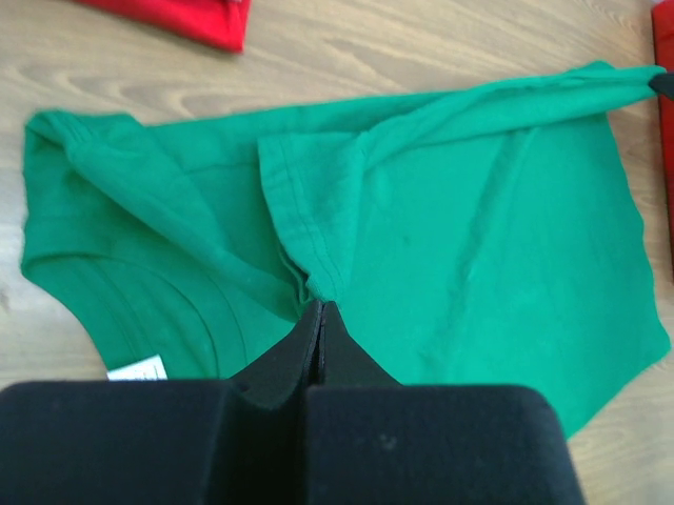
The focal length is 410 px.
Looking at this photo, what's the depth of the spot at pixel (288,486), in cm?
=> 6.4
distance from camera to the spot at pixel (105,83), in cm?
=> 25.2
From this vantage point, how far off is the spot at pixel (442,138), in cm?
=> 36.3
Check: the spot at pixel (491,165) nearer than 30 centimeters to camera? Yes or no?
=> No
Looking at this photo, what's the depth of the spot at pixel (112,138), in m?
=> 0.244
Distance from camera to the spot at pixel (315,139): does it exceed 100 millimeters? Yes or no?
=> Yes
